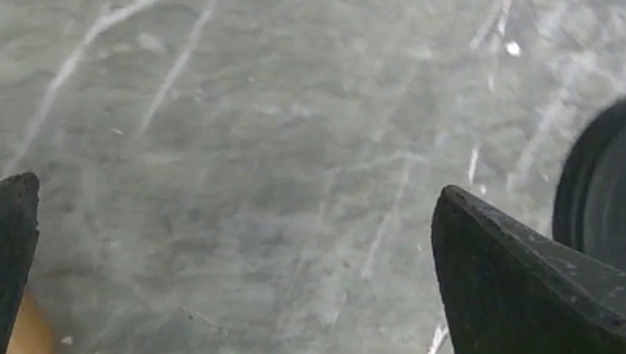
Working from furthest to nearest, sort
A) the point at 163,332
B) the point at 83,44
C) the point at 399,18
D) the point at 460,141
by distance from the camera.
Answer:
the point at 460,141, the point at 399,18, the point at 163,332, the point at 83,44

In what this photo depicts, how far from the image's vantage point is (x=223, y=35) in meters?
0.23

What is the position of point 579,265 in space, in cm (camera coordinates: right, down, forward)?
(3.8, 1.3, 10.3)

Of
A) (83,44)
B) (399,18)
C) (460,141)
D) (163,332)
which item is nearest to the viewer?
(83,44)

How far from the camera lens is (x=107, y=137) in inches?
8.33

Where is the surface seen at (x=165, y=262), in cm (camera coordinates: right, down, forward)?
(-5.0, 2.8, 22.8)

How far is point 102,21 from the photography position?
20.5 cm

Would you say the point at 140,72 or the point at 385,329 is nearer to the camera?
the point at 140,72

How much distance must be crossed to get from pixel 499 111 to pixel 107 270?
173mm

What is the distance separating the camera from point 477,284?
0.405 ft

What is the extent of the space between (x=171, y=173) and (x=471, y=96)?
0.430 ft

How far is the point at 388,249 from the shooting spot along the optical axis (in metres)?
0.27

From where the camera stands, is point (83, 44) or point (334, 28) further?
point (334, 28)

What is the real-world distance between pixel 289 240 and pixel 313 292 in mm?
23

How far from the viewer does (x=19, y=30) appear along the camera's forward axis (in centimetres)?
19.4

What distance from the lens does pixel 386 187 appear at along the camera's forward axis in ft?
0.88

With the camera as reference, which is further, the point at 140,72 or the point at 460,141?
the point at 460,141

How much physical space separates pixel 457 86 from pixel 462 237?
0.16 m

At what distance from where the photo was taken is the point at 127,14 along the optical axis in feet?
0.69

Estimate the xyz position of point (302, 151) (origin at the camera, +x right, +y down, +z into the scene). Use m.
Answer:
(-0.004, -0.010, 0.247)

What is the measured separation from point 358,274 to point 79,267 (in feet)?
0.35

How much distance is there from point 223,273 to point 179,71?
72 millimetres

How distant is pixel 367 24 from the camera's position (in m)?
0.25
